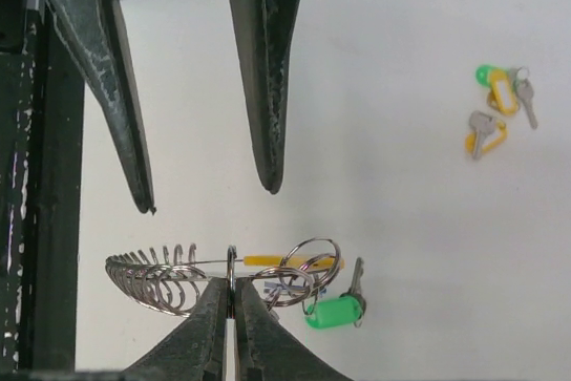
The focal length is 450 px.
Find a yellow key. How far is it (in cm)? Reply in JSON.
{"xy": [502, 88], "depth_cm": 45.0}
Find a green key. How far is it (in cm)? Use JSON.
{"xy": [341, 311], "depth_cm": 37.8}
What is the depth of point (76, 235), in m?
0.361
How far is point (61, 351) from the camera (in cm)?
34.2
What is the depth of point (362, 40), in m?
0.439
